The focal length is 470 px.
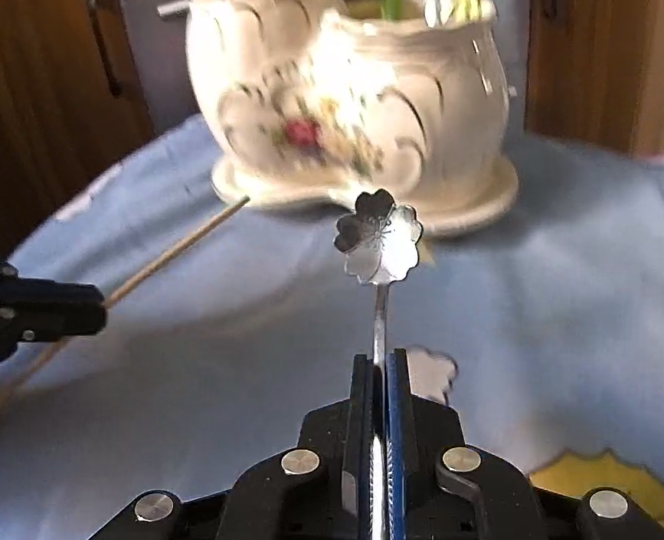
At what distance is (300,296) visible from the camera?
23.0cm

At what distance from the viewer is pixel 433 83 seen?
18.2 cm

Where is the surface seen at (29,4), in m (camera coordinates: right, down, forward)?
(-0.407, -0.336, 0.448)

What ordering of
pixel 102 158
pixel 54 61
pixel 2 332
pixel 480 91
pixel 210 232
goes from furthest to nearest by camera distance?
pixel 102 158, pixel 54 61, pixel 210 232, pixel 480 91, pixel 2 332

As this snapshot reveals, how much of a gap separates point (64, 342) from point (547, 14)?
775 mm

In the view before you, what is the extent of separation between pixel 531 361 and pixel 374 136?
0.119 meters

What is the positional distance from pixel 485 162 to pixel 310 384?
0.132m

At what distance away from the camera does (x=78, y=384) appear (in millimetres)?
204

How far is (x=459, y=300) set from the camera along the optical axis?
0.213 meters

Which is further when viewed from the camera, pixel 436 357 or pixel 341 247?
pixel 436 357

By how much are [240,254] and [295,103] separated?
0.293 feet

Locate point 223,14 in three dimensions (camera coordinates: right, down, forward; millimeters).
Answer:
(-55, -121, 198)

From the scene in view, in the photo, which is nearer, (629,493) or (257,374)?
(629,493)

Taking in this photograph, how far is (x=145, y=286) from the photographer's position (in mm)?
252

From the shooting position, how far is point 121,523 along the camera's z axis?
0.065m

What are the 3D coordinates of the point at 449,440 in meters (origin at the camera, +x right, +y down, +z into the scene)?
(0.023, 0.035, 0.088)

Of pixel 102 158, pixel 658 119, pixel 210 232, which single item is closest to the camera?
pixel 210 232

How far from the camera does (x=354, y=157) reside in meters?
0.222

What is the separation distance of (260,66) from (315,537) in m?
0.201

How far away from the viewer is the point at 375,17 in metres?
0.221

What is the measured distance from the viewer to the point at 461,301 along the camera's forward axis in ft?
0.699

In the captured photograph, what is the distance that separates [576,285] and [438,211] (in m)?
0.078

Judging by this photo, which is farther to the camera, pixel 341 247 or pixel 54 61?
pixel 54 61
